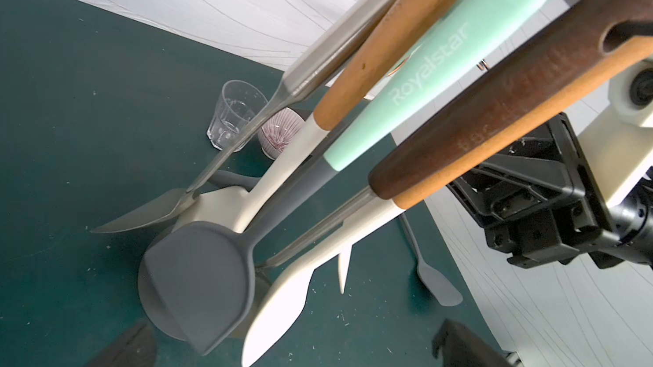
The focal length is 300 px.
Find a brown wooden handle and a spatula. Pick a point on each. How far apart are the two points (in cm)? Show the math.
Brown wooden handle: at (500, 107), depth: about 10.5 cm
Spatula: at (333, 49), depth: about 14.1 cm
Difference in the image plane: about 6.4 cm
Depth difference = 14.1 - 10.5 = 3.6 cm
Distance = sqrt(difference in the image plane^2 + depth difference^2) = sqrt(6.4^2 + 3.6^2) = 7.3 cm
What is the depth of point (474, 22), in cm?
9.4
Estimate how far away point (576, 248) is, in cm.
17.4
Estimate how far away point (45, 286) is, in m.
0.28
